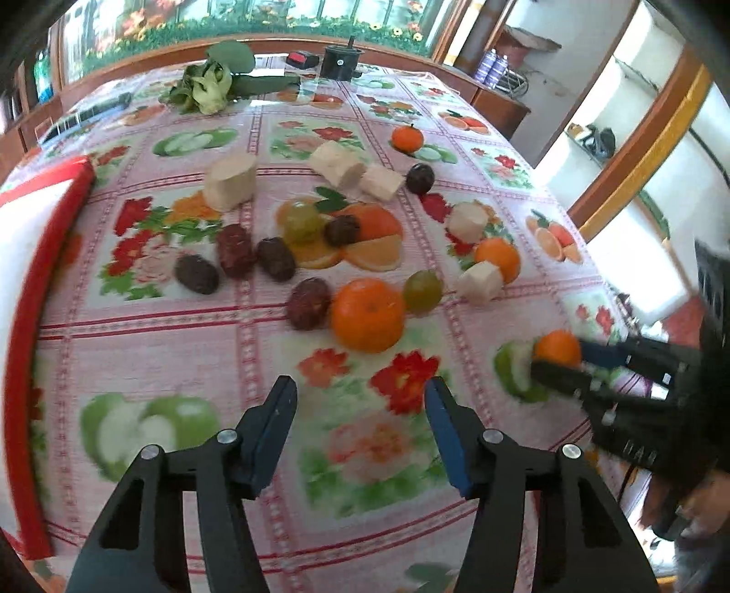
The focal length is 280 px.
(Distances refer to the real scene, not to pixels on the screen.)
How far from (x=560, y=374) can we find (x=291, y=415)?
15.0 centimetres

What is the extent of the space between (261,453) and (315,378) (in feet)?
0.20

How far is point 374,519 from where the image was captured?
0.10 m

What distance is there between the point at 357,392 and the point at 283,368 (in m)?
0.04

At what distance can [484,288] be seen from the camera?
15.8 centimetres

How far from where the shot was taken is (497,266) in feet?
0.55

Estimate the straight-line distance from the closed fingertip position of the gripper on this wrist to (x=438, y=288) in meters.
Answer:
0.07

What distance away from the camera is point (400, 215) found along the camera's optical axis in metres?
0.20

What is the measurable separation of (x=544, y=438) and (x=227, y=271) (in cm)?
21.6

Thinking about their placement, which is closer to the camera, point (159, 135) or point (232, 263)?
point (232, 263)

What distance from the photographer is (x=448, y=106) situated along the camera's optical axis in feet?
1.24

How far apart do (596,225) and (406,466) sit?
1.34 meters

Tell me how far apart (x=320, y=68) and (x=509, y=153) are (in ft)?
1.20

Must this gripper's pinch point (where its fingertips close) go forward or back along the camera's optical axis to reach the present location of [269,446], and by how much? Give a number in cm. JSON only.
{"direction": "back", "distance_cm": 5.2}

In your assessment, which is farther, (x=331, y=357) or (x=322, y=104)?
(x=322, y=104)

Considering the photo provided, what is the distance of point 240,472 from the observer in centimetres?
6.3

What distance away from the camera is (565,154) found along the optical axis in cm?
88.6

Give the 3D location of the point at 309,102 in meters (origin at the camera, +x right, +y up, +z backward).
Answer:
(-0.065, 0.256, -0.276)

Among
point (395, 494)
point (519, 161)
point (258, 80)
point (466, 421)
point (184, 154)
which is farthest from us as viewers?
point (519, 161)

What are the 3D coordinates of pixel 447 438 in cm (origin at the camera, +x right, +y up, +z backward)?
(2.9, -4.4, -8.5)

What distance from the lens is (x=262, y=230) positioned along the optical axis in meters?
0.16

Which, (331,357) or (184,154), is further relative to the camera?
(184,154)

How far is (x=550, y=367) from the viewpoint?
0.462 ft

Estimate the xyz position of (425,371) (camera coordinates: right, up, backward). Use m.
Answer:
(0.034, -0.034, -0.147)

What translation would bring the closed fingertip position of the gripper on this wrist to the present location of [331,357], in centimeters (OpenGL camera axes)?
(-1.5, 1.0, -0.7)

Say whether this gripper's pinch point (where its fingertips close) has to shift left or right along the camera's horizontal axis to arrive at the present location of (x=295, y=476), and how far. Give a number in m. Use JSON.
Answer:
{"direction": "left", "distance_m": 0.029}

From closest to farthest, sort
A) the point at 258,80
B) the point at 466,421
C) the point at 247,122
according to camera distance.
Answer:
the point at 466,421
the point at 247,122
the point at 258,80
